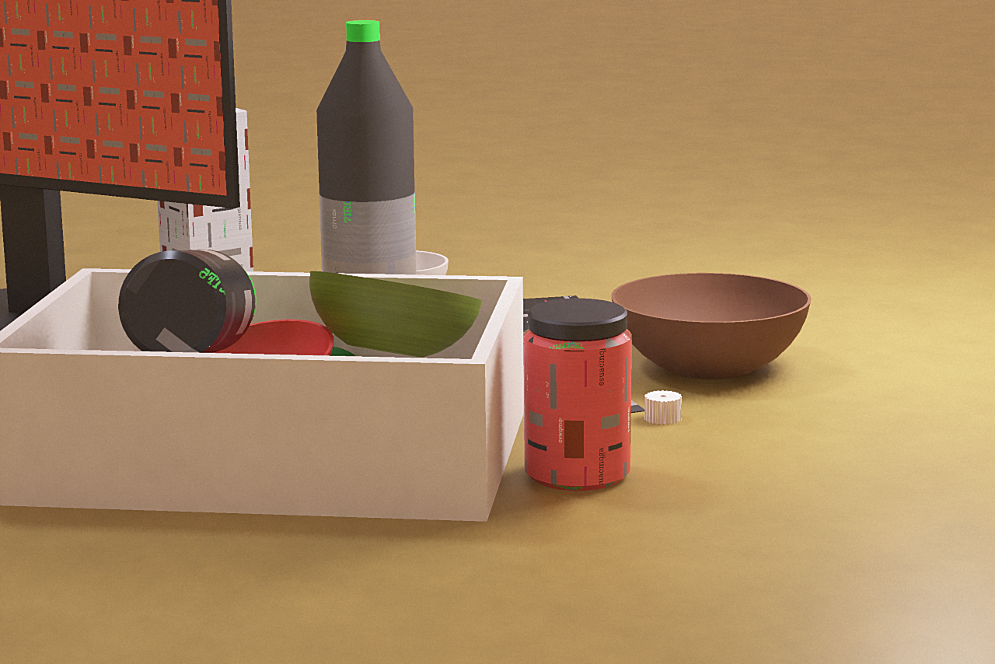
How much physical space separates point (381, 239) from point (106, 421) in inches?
16.47

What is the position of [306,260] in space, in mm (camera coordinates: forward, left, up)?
(2292, 214, 80)

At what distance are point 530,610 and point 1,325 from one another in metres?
0.855

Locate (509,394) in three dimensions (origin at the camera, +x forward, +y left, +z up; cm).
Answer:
(163.0, -1.0, -5.0)

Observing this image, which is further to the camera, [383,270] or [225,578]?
[383,270]

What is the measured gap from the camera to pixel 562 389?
1532 mm

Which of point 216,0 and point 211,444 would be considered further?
point 216,0

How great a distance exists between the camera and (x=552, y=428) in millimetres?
1543

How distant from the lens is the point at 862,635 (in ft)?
4.245

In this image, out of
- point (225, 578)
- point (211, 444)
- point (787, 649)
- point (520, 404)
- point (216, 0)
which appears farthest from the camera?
point (216, 0)

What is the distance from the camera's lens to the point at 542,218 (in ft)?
8.182

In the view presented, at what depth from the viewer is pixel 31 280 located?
2024 millimetres

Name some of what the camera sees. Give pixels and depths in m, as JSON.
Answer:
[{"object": "bottle", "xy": [366, 163], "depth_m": 1.833}, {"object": "bowl", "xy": [391, 313], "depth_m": 1.579}]

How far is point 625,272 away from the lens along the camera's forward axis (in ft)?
7.304

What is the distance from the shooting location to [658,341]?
180.1 centimetres

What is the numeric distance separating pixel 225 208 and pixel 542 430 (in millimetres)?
600

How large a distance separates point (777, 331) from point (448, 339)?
13.16 inches

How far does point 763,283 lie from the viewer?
192.1cm
